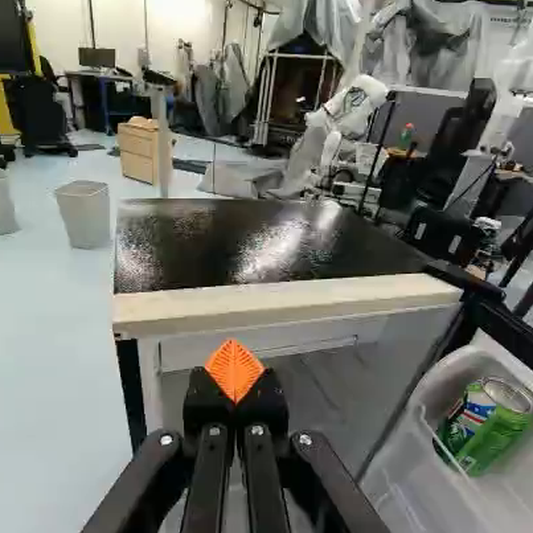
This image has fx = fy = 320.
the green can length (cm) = 11
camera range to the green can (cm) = 33
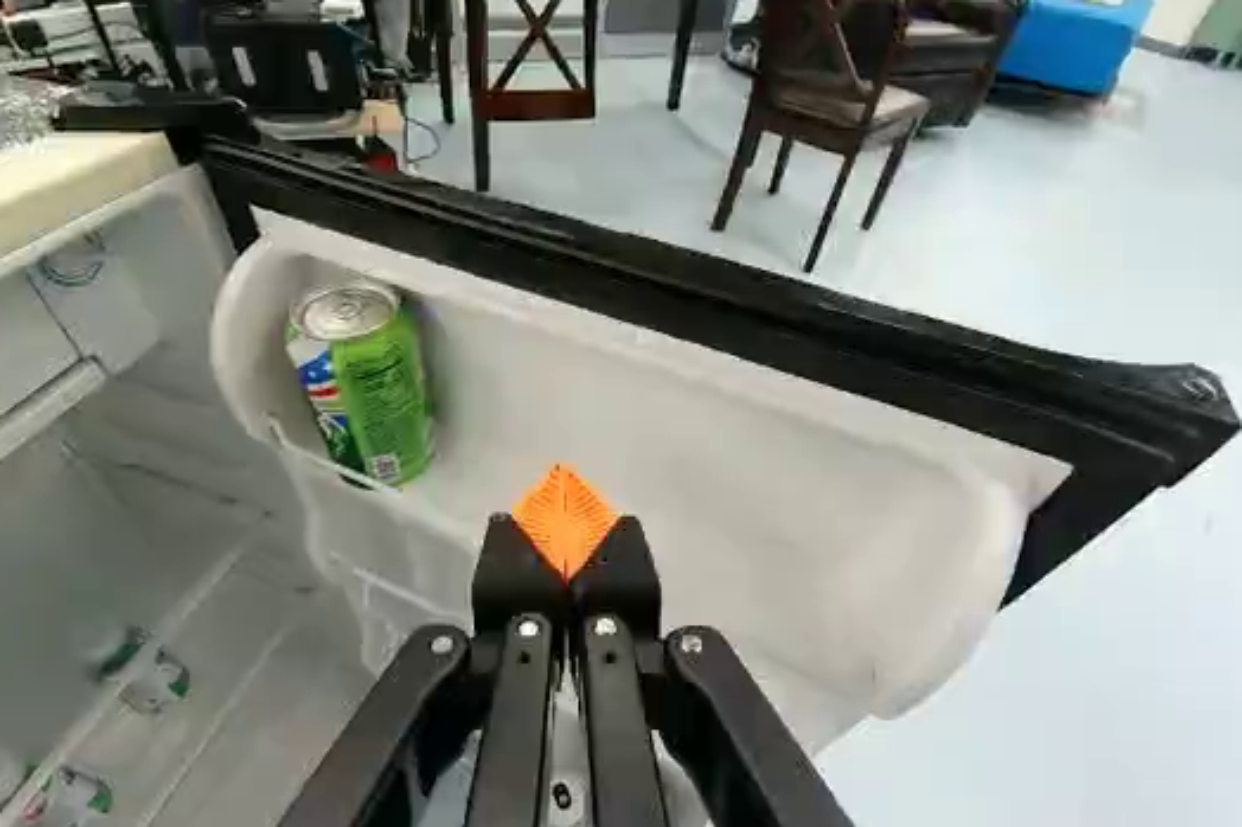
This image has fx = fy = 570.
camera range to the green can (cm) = 28
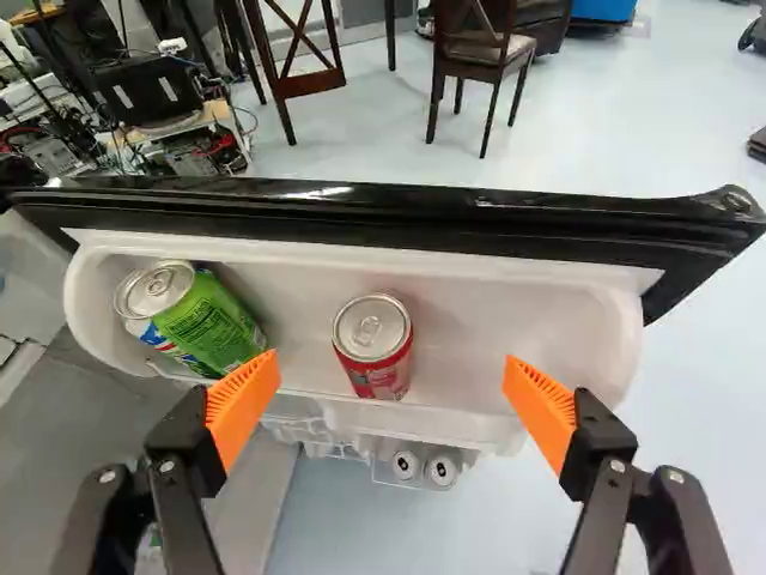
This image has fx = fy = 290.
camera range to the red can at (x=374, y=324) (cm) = 21
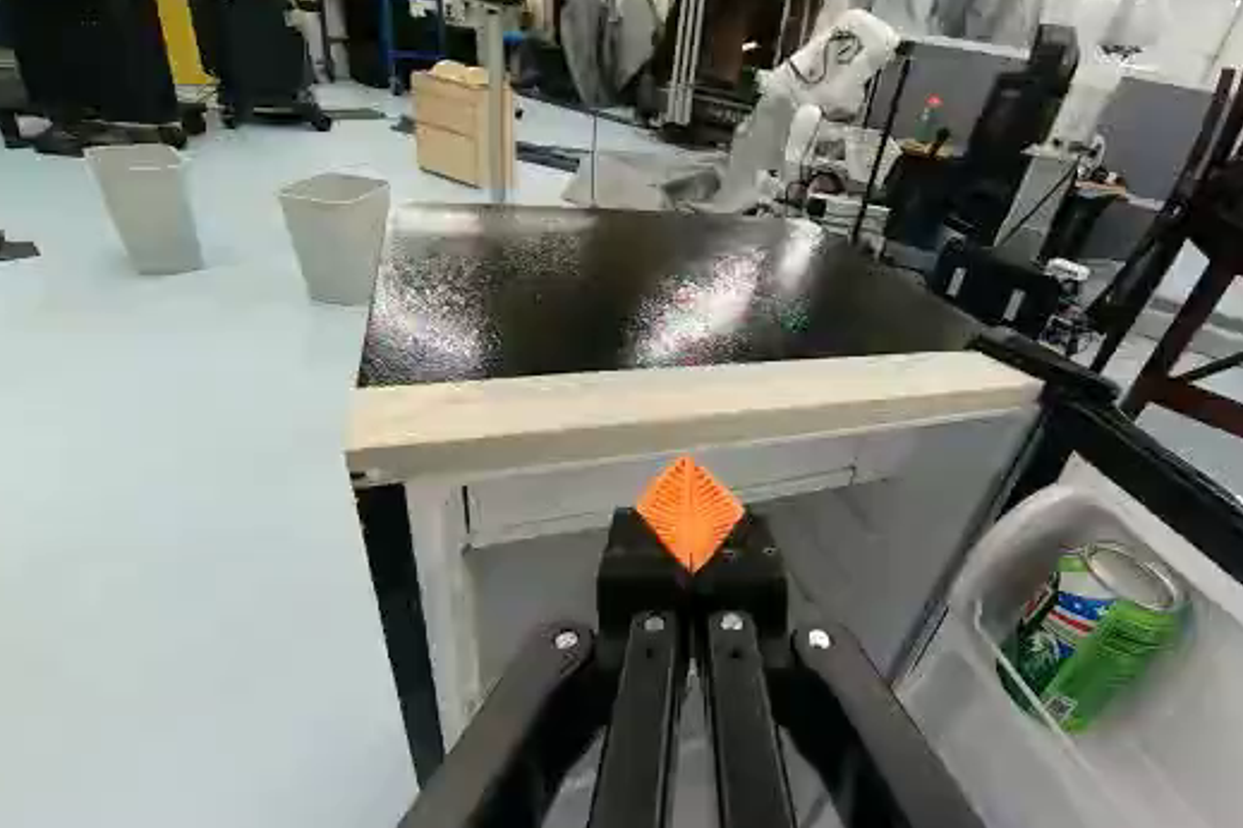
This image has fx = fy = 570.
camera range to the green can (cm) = 32
